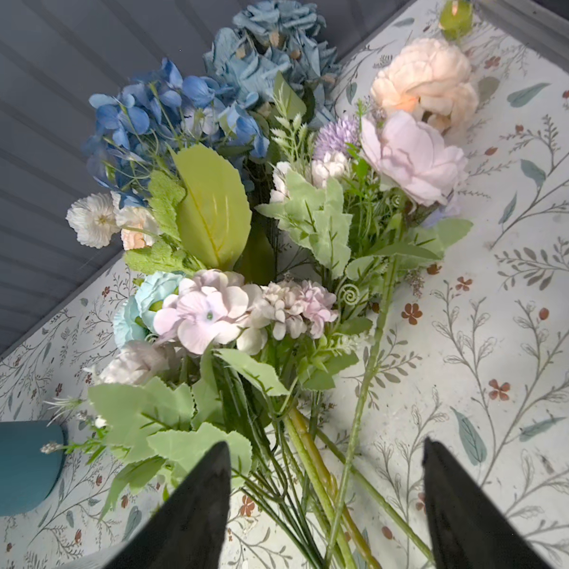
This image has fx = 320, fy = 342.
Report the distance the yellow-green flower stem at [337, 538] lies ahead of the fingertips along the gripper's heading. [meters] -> 0.051
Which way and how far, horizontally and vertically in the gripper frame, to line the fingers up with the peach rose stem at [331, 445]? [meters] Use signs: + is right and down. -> 0.004, 0.127
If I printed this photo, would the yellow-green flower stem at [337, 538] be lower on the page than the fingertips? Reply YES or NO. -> YES
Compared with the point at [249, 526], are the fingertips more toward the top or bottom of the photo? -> top
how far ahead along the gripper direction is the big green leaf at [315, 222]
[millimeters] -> 155
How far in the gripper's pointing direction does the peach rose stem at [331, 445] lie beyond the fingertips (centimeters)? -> 10.0
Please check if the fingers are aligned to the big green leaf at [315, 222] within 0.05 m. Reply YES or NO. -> YES
